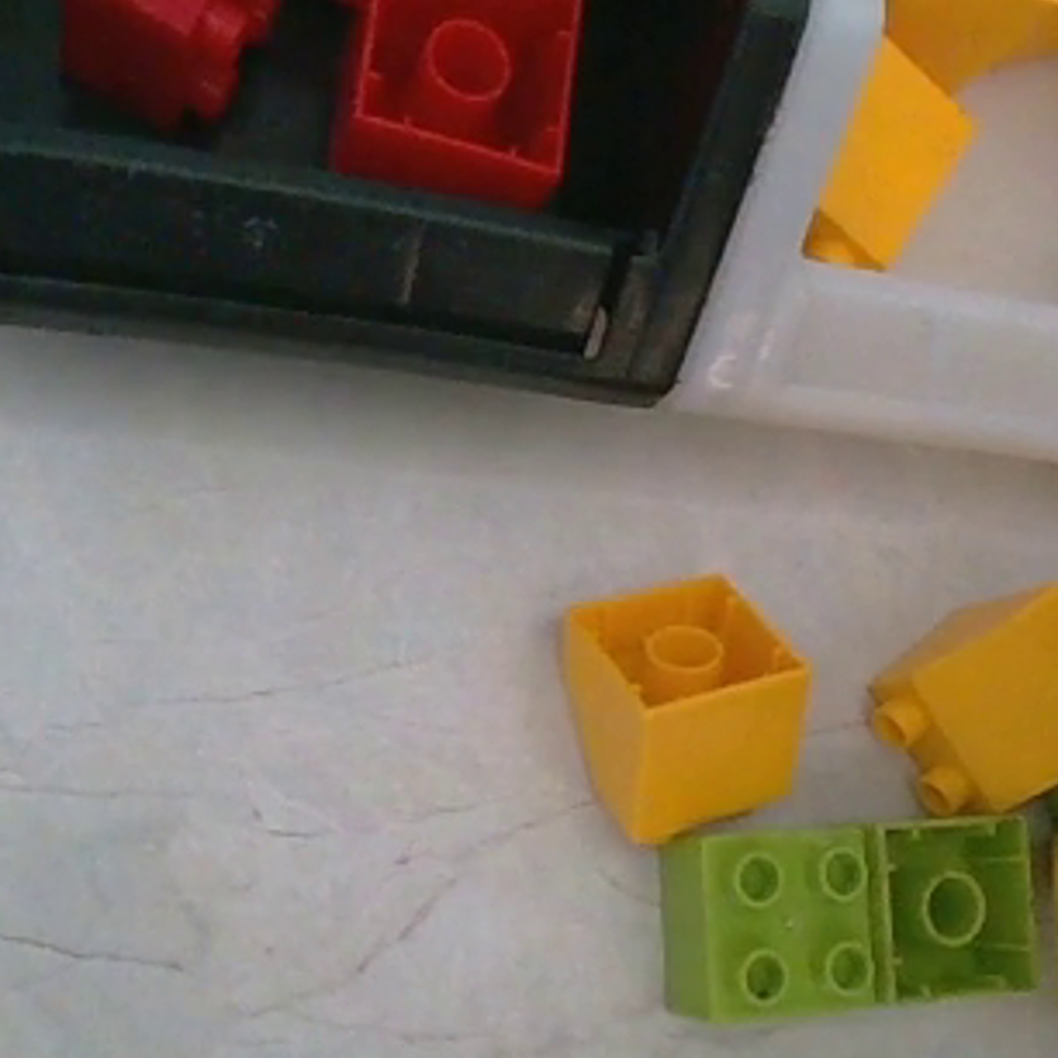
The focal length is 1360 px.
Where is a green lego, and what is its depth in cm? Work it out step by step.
Location: (769, 907)
Opposite edges: (665, 932), (875, 920)
Apparent span = sqrt((875 - 665)**2 + (932 - 920)**2) = 210 px
Real span ~ 3.7 cm
Depth = focal length * real span / apparent span = 1360 * 3.7 / 210 = 24.0 cm
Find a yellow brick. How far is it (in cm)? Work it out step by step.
Location: (1007, 700)
Opposite edges: (946, 619), (1053, 785)
Apparent span = sqrt((1053 - 946)**2 + (785 - 619)**2) = 197 px
Real span ~ 3.7 cm
Depth = focal length * real span / apparent span = 1360 * 3.7 / 197 = 25.5 cm
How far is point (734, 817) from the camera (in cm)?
24.8
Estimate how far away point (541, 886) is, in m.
0.235
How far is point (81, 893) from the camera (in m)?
0.207
